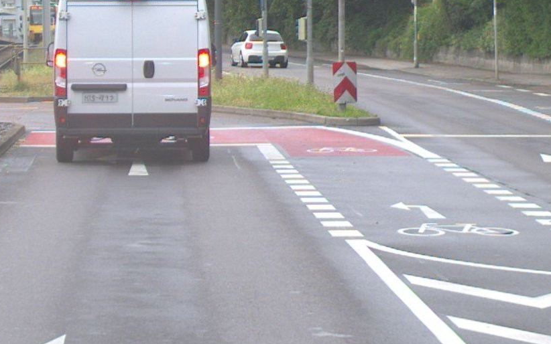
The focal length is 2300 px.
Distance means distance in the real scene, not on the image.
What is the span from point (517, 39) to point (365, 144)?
44148 millimetres

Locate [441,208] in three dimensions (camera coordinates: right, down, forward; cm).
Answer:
(155, 34, 2154)

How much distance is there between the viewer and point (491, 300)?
14.1m

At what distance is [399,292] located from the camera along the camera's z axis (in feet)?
47.7

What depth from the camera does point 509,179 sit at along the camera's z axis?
84.7 feet

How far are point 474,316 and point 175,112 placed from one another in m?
16.0

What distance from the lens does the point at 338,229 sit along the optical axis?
63.2ft

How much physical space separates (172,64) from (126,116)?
90 centimetres

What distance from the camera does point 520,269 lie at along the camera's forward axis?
1599 centimetres

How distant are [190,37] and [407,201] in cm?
698

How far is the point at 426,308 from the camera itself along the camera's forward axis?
13710 millimetres

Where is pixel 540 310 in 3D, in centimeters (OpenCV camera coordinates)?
(157, 82, 1378)

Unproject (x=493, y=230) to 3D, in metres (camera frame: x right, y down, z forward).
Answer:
(1.80, 0.48, 19.17)

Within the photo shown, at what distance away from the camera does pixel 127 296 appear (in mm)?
14303

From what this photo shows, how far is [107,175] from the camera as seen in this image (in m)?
26.8

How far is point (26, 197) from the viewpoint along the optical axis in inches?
910
